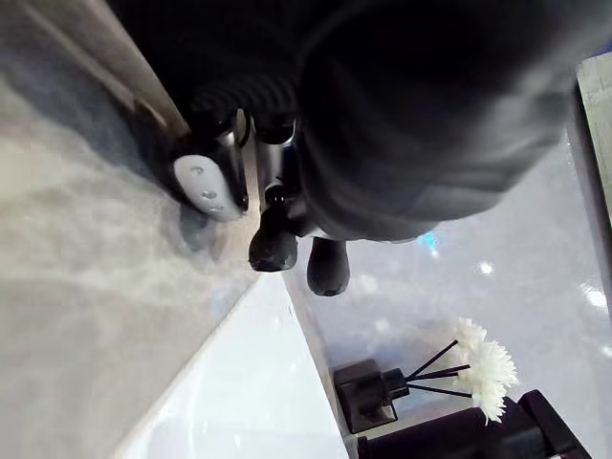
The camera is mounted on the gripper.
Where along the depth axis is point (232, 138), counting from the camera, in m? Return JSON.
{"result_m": 0.091}
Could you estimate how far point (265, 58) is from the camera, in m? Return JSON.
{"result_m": 0.062}
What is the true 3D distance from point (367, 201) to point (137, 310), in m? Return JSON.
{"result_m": 0.062}
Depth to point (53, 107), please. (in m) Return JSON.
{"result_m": 0.060}
